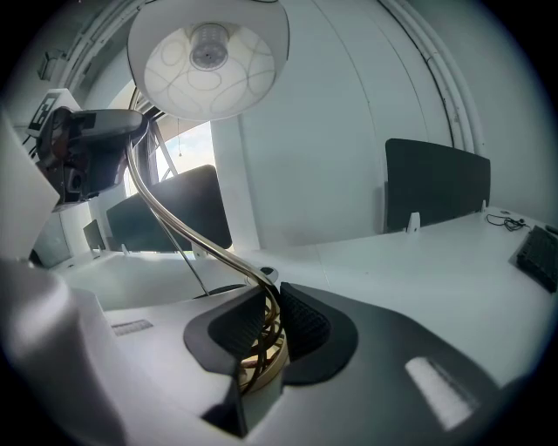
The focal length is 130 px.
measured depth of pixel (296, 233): 42.0 cm.
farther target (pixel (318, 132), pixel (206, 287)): Pixel (318, 132).
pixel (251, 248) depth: 42.7 cm.
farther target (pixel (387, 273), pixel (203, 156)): Pixel (203, 156).
